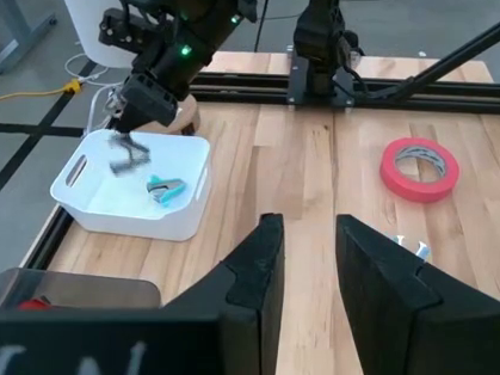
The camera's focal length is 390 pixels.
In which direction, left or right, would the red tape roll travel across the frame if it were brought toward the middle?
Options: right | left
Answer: left
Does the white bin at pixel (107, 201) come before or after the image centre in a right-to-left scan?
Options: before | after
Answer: after
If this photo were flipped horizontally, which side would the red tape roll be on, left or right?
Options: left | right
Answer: left
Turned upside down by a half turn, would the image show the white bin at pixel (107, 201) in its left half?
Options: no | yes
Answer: no
